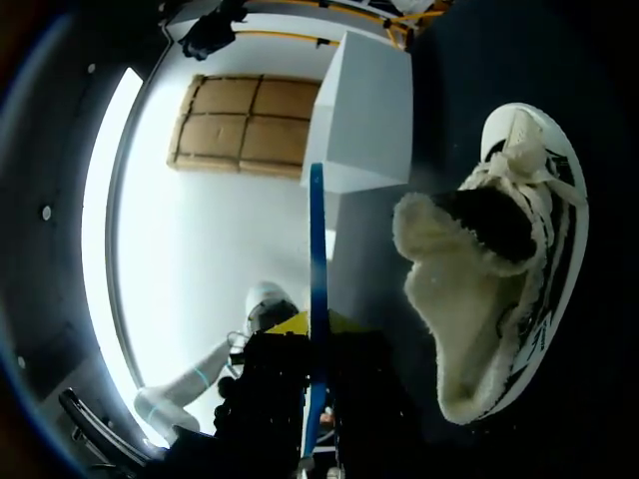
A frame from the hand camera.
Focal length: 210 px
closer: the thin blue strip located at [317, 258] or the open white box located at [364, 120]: thin blue strip
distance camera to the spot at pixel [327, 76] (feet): 1.4
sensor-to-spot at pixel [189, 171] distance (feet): 4.3
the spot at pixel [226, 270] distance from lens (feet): 4.7
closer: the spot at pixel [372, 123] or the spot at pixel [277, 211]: spot at pixel [372, 123]
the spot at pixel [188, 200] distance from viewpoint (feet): 4.4
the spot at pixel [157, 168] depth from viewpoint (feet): 4.1
